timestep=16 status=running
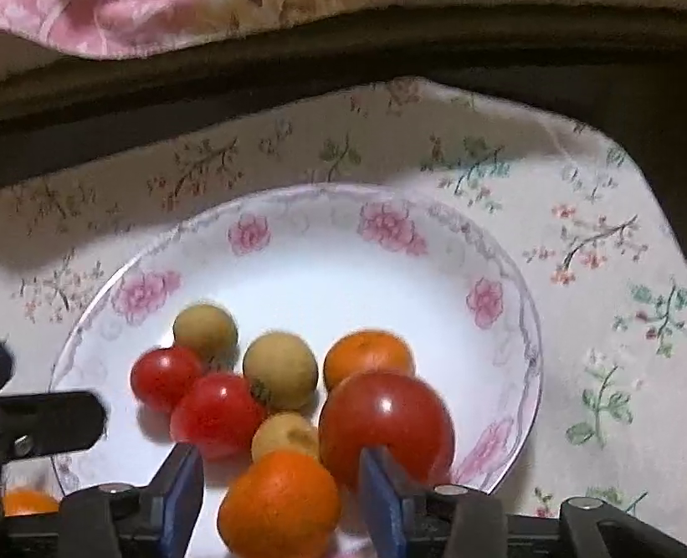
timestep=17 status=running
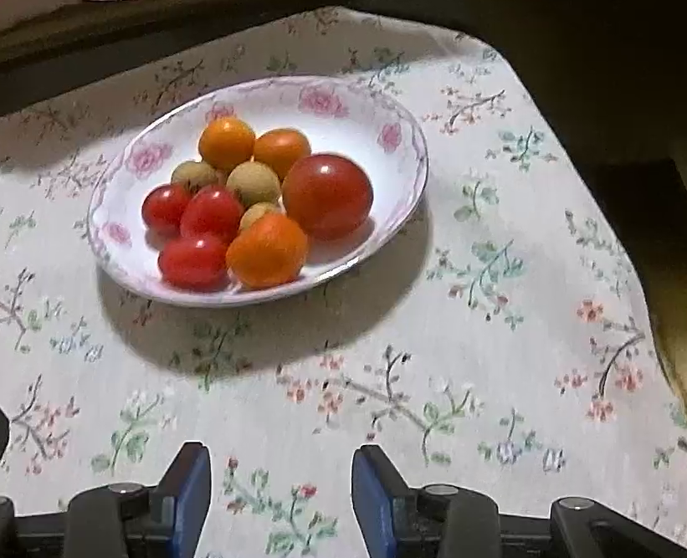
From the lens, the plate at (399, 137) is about 341mm away.
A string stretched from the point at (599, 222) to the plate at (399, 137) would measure 121mm.
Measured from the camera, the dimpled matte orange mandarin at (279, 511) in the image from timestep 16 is 165mm away.
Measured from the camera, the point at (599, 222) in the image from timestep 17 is 323mm away.
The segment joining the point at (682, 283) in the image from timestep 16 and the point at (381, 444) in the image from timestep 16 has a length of 169mm.
